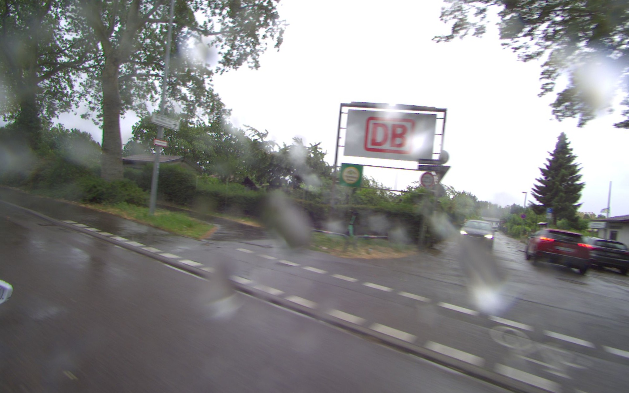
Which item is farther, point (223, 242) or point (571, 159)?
point (571, 159)

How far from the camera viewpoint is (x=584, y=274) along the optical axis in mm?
11568

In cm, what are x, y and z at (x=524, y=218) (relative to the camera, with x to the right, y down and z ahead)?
(2548, 161, 3939)

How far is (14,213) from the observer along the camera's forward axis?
933 centimetres

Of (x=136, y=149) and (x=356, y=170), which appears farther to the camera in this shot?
(x=136, y=149)

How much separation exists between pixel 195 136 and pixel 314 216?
5598cm

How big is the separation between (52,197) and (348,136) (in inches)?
539

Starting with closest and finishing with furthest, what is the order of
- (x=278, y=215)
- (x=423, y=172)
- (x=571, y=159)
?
(x=423, y=172)
(x=278, y=215)
(x=571, y=159)

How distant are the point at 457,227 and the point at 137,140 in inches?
2369

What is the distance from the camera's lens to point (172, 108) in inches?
860

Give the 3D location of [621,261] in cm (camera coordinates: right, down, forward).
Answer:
(1400, 246, 1478)

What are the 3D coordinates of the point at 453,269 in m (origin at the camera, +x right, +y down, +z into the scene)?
(3.49, 1.57, 8.22)

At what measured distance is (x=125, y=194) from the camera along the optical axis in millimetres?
13625

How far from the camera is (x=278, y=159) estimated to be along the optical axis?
2862 cm

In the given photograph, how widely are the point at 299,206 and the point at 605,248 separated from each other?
47.3 ft

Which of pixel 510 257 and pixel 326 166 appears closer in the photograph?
pixel 510 257

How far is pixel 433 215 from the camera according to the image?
13619 mm

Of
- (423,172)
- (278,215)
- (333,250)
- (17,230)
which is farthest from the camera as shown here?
(278,215)

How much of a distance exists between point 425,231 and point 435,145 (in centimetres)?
376

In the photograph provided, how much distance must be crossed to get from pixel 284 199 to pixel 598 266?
16518mm

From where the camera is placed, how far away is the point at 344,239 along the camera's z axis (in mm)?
11120

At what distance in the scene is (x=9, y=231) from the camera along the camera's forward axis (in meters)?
6.46

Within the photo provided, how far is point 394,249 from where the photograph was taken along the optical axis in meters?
10.6
